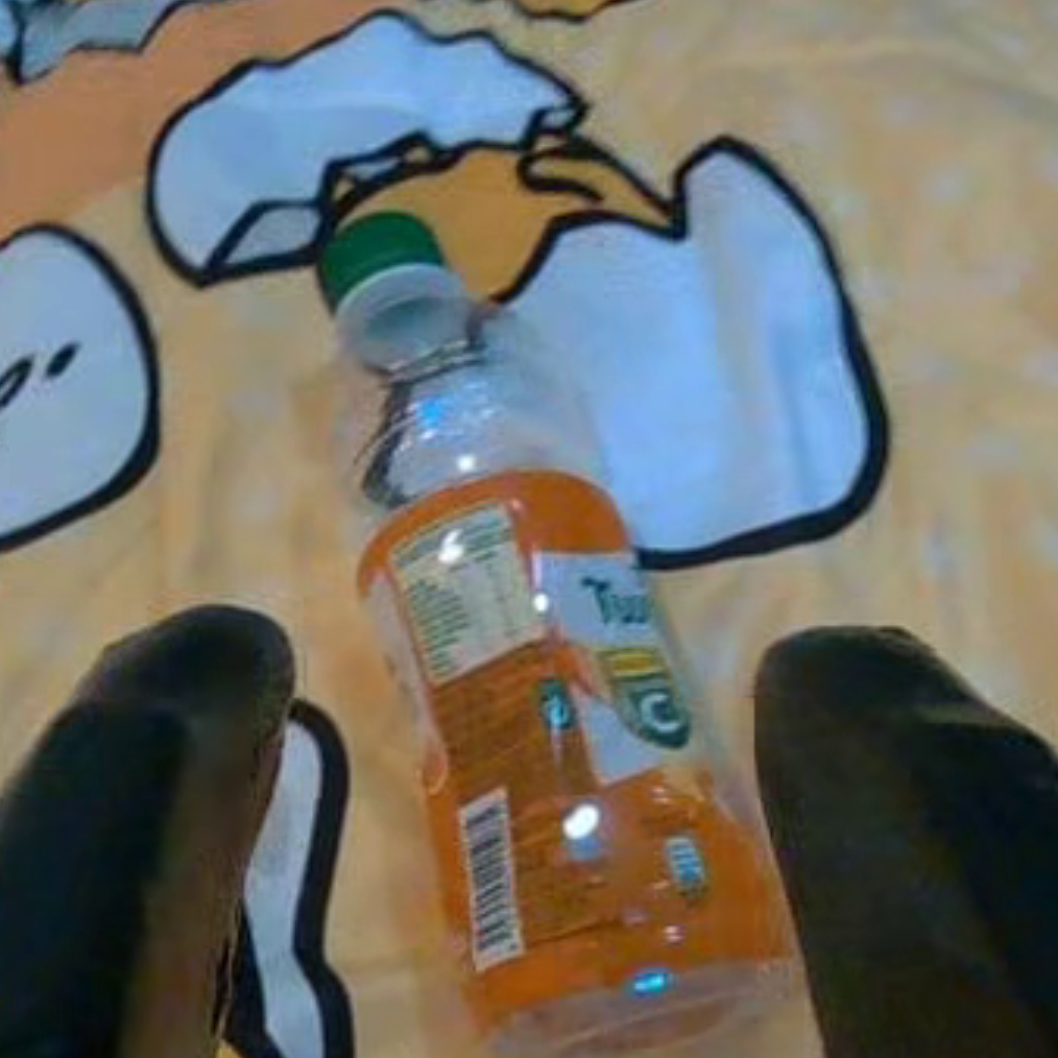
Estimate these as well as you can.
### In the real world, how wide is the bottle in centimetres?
5.0 cm

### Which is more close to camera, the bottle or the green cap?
the bottle

